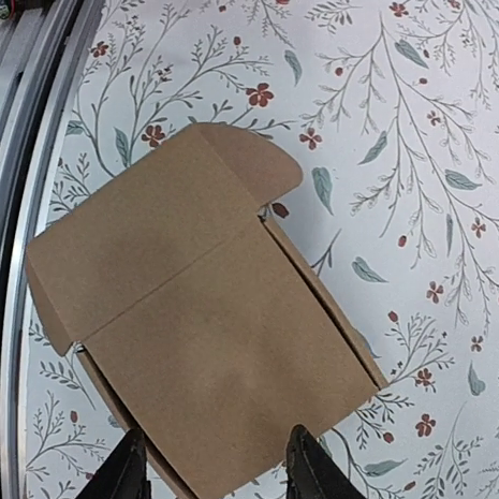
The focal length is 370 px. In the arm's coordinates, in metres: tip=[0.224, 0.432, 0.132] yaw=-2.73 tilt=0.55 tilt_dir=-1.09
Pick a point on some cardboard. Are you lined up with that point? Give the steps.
Cardboard: pixel (218, 346)
Going straight down, the gripper lands at: (221, 390)
Gap right in the image ≈ -0.001 m
Gap up in the image ≈ 0.021 m
Image right, in the arm's axes = (cos(yaw), sin(yaw)) = (cos(-2.73), sin(-2.73)) = (-0.916, -0.400)
Image up, in the arm's axes = (-sin(yaw), cos(yaw)) = (0.400, -0.916)
Move = gap right × image right + gap up × image up = -0.001 × (-0.916, -0.400) + 0.021 × (0.400, -0.916) = (0.009, -0.019) m
New position = tip + move = (0.224, 0.432) + (0.009, -0.019) = (0.233, 0.413) m
Distance to move = √(0.009² + (-0.019)²) = 0.021 m
Lined up (within 0.02 m)? 0.021 ≥ 0.02, so no
